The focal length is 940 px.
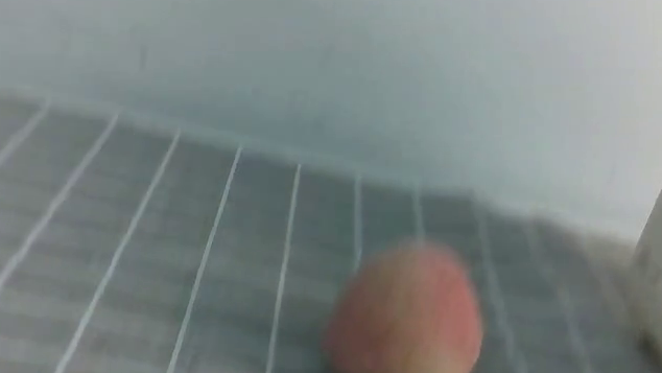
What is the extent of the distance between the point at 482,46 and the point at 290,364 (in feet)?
1.199

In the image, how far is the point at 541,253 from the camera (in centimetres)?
72.4

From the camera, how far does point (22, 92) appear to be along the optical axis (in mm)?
777

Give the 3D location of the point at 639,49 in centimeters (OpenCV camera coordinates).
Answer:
(24.9, -11.0, 75.8)

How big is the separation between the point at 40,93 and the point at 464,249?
362 millimetres

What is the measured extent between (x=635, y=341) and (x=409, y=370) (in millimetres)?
230

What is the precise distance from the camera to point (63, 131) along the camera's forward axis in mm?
719

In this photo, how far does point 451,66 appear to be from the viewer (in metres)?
0.764

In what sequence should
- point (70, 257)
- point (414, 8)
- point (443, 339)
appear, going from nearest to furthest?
point (443, 339)
point (70, 257)
point (414, 8)

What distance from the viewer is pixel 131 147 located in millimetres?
722

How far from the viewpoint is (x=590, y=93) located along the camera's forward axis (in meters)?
0.773

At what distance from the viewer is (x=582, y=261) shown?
2.392 ft

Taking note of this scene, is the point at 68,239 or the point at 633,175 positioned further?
the point at 633,175

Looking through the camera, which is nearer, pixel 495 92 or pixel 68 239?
pixel 68 239

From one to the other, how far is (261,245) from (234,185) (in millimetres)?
100

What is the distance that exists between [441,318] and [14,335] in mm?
205

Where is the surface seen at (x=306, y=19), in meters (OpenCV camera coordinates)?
(-0.019, -0.131, 0.751)

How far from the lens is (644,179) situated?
0.802 m

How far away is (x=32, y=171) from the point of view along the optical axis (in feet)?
2.087

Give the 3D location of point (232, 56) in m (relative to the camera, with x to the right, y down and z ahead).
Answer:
(-0.078, -0.103, 0.763)

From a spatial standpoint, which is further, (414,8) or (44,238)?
(414,8)

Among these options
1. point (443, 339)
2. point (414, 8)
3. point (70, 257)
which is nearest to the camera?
point (443, 339)

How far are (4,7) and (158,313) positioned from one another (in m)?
0.354
